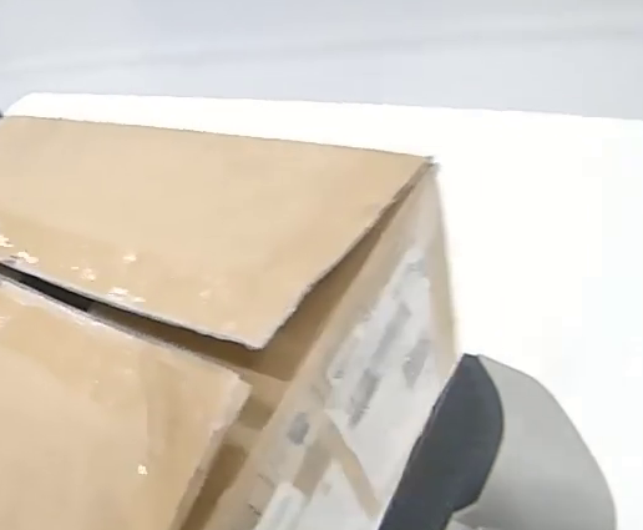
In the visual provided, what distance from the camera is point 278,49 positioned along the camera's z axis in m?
1.766

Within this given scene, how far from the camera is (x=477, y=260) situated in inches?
16.60

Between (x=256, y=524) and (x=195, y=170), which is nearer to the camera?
(x=256, y=524)

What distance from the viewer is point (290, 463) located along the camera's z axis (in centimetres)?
22.4

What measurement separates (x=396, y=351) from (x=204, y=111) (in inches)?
16.30

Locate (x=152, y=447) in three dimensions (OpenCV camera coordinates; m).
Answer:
(-0.062, 0.070, 0.213)

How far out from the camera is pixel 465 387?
0.101 metres

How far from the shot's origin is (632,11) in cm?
140.7

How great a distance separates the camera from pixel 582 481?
0.086m

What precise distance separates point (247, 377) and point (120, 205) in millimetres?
118

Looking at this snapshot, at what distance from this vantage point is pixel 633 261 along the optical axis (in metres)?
0.393

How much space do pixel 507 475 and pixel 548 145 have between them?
413 millimetres

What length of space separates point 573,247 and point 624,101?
3.220ft

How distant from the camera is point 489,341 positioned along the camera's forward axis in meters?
0.384

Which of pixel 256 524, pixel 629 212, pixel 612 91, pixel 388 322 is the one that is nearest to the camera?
pixel 256 524

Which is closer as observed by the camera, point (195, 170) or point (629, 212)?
point (195, 170)

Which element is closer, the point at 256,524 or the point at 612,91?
the point at 256,524

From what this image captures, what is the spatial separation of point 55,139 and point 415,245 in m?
0.224

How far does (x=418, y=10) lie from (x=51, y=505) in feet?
5.409

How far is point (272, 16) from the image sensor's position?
1887 millimetres

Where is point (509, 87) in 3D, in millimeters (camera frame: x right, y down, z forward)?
(373, -349, 1381)

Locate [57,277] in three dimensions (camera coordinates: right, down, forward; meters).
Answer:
(-0.116, 0.007, 0.253)

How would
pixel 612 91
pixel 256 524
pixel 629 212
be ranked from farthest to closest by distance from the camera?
pixel 612 91
pixel 629 212
pixel 256 524
